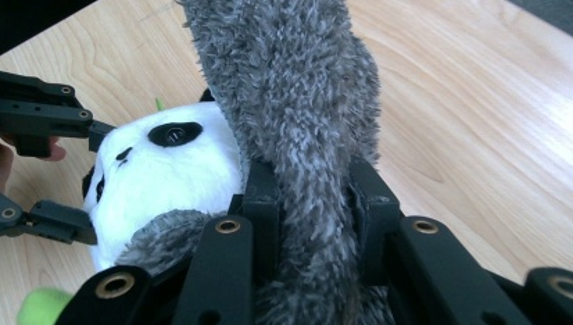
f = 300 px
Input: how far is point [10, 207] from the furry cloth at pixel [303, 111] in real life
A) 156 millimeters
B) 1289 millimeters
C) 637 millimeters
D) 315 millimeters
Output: A)
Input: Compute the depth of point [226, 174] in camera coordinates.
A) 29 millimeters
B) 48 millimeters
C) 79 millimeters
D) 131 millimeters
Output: D)
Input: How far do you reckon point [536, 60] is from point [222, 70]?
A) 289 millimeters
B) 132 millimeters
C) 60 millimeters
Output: A)
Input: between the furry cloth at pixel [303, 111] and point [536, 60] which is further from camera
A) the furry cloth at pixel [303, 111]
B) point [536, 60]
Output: B)
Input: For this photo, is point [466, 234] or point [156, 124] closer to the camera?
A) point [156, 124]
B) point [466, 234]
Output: A)
